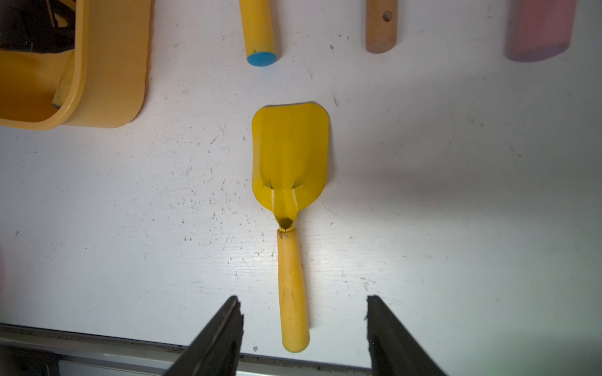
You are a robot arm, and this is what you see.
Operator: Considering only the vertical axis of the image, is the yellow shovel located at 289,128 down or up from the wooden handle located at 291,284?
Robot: Up
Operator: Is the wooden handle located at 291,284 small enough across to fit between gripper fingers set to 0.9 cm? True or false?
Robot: False
